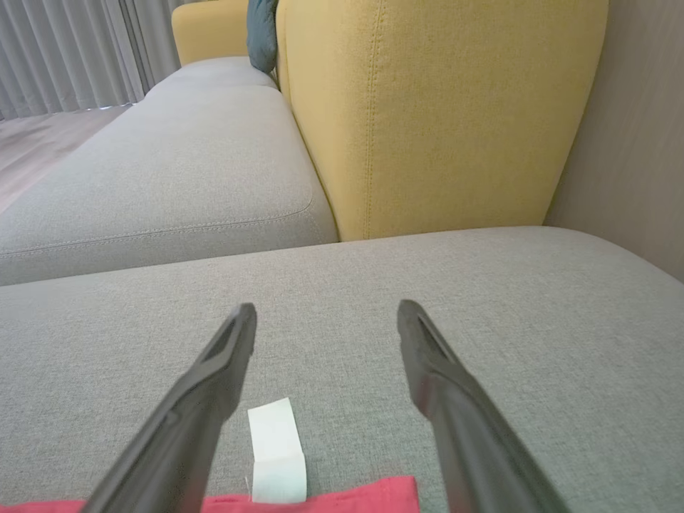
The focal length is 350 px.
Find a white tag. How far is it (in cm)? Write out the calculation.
Pixel: (275, 448)
Endpoints: (253, 452), (302, 450)
Apparent span = sqrt((302 - 253)^2 + (452 - 450)^2) = 49 px
True span: about 2.6 cm
Depth = focal length * true span / apparent span = 350 * 2.6 / 49 = 18.6 cm
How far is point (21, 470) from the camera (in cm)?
18.3
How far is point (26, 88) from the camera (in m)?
2.94
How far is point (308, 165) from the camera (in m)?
0.68
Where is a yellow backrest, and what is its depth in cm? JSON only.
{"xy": [436, 107], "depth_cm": 39.6}
